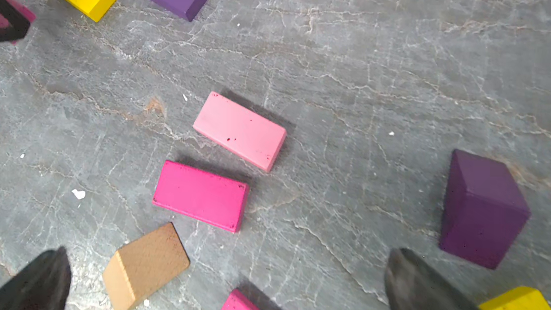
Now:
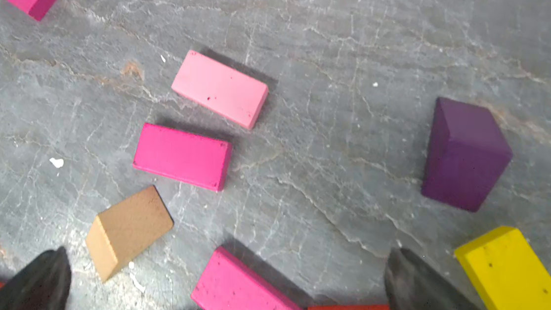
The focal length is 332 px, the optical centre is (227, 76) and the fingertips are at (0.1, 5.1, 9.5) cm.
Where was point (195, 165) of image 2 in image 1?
[213, 205]
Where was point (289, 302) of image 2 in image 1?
out of view
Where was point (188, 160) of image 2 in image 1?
[206, 199]
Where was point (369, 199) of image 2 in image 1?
[385, 250]
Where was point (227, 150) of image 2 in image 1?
[244, 191]
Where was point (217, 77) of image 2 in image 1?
[238, 119]
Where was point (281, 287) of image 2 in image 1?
out of view
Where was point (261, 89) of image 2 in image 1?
[279, 132]
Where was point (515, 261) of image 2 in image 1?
out of view
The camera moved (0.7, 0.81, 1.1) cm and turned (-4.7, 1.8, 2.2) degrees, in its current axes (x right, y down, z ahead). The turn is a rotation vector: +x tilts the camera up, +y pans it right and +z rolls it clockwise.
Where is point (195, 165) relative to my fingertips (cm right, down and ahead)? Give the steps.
In image 1: (213, 205)
Lens distortion: small
Corrected for the turn = (213, 205) rotated by (4.7, -1.8, -2.2) degrees = (207, 175)
Disparity in x = 207 − 195 = 12 px
Pixels from centre = 207 − 227 = -20 px
Depth = (focal length × move right − pixels from centre × move ahead) ÷ disparity = (332 × 0.7 − (-20) × 1.1) ÷ 12 = (232.4 − (-22)) ÷ 12 = 254.4 ÷ 12 = 21.2 cm
Right of the camera ≈ -2.0 cm
Down from the camera ≈ 5.3 cm
From the fingertips = (right, down, depth) − fingertips = (-2.0, 5.3, 21.2) − (0.1, 5.1, 9.5) = (-2.1, 0.2, 11.7) cm
Is that point where the fingertips would close? no
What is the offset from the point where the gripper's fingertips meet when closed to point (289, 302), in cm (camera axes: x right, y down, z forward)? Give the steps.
In image 1: out of view, so can't triangulate
Estimated depth ≈ 18.4 cm
Right of the camera ≈ 3.5 cm
Down from the camera ≈ 11.7 cm
From the fingertips = (right, down, depth) − fingertips = (3.5, 11.7, 18.4) − (0.1, 5.1, 9.5) = (3.4, 6.6, 8.9) cm
Is that point where the fingertips would close? no
